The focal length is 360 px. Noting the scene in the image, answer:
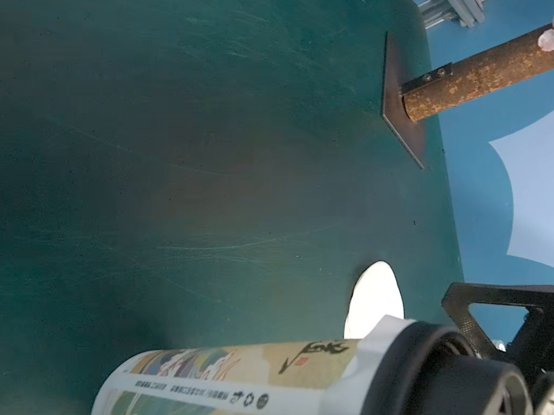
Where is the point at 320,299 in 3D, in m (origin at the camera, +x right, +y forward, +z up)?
(0.041, 0.319, -0.079)

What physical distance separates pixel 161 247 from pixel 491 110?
2.033 feet

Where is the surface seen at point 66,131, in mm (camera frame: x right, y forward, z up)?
(-102, 201, 35)

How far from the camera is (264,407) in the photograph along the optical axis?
0.098m

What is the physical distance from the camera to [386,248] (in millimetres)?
420

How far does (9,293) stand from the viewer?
0.572ft

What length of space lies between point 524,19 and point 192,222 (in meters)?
0.631

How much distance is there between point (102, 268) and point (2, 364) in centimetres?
5.3

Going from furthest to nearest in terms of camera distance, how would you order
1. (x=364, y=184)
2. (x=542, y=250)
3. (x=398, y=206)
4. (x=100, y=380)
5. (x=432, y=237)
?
(x=542, y=250) > (x=432, y=237) > (x=398, y=206) > (x=364, y=184) > (x=100, y=380)

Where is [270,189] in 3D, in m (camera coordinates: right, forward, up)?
(-0.003, 0.295, 0.013)

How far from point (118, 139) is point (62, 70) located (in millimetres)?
38

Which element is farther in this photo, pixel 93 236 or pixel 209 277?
pixel 209 277

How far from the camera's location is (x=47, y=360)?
17.9 centimetres

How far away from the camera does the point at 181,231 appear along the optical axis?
9.27 inches

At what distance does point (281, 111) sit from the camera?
318 mm

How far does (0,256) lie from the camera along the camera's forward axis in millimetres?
175

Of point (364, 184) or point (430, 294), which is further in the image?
point (430, 294)

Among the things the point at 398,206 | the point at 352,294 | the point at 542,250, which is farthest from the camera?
the point at 542,250

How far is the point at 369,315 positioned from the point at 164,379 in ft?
0.893

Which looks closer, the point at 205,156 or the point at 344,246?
the point at 205,156

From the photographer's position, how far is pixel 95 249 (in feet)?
0.657

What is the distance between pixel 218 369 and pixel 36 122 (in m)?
0.144

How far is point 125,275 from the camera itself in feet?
0.683
